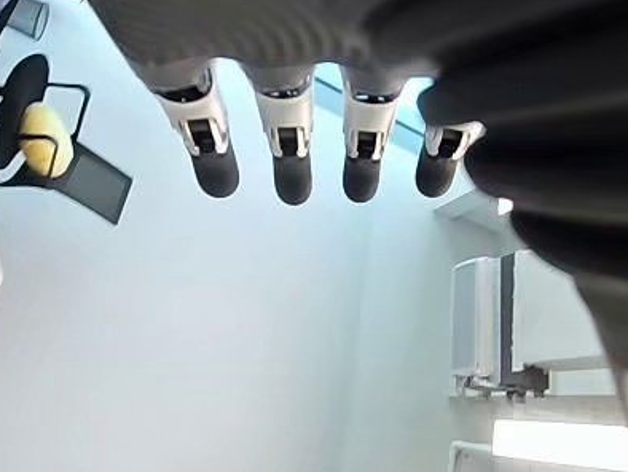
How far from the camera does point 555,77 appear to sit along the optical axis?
0.053 metres

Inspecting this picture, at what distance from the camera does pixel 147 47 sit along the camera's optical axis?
0.092 m

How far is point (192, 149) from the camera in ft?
0.518

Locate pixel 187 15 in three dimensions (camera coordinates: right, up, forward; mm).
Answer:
(-21, 37, 82)

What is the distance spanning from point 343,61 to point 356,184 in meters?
0.098

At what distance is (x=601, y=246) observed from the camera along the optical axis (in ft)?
0.214

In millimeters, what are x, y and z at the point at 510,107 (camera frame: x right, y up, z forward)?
(26, 17, 60)

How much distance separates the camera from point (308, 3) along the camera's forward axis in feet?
0.240

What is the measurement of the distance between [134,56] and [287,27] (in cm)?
3.5

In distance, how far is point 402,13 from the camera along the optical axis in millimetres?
63

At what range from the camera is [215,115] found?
0.469ft

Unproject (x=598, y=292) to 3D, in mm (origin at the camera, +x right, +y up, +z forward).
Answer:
(44, -9, 70)

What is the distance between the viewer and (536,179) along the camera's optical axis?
65mm

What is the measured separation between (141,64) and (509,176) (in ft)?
0.248

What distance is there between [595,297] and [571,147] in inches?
1.07

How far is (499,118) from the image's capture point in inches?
2.53
